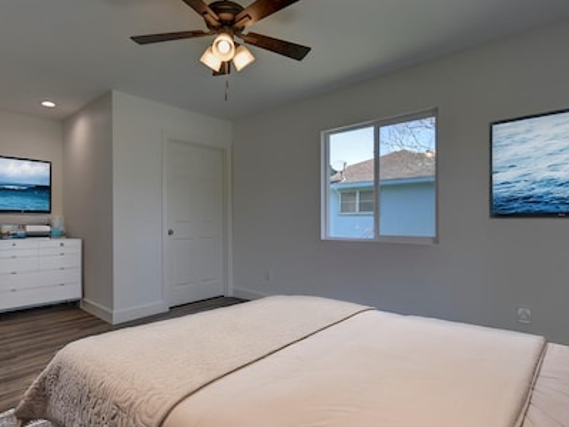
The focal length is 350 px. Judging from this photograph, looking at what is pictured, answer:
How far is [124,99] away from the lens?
3.66 m

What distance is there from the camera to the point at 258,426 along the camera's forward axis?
35.0 inches

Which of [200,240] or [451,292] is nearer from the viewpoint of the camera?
[451,292]

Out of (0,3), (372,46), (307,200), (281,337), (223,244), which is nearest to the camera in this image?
(281,337)

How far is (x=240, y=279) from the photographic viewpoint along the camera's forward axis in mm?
4796

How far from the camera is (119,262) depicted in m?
3.56

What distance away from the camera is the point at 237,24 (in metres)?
2.08

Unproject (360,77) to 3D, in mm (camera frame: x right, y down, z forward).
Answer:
(701, -1307, 3564)

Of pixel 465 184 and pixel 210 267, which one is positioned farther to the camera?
pixel 210 267

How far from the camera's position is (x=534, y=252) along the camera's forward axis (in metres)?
2.81

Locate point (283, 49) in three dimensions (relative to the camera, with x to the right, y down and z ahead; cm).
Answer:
(-3, -102, 224)

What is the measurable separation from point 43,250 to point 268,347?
11.9ft

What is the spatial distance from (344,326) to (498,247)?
180 centimetres

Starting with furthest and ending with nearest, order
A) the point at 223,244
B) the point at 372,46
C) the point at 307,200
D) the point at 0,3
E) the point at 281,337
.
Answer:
the point at 223,244 > the point at 307,200 > the point at 372,46 > the point at 0,3 > the point at 281,337

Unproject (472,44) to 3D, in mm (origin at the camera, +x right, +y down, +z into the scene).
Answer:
(1463, -1328, 3025)

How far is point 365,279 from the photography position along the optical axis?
3.63 m

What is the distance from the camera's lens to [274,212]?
441cm

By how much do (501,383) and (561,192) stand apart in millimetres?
2081

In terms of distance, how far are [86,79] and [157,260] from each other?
2025 mm

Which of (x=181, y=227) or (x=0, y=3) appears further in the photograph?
(x=181, y=227)

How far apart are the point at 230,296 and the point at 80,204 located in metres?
2.31

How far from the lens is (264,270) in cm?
451

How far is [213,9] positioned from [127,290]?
2884mm
